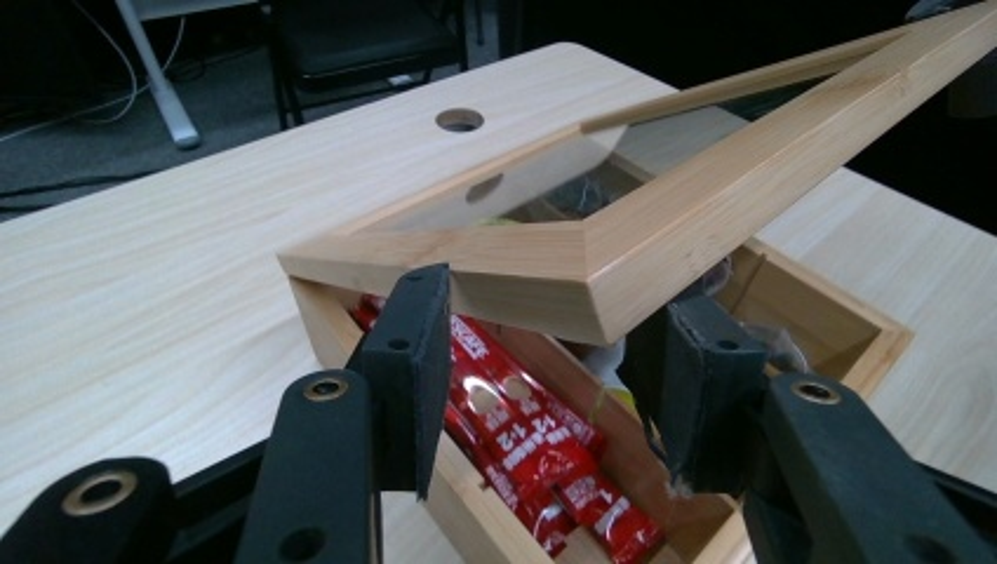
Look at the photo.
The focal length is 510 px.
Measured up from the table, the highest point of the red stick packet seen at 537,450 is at 5.9 centimetres.
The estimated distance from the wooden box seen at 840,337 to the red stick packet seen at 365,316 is 26.1 centimetres.
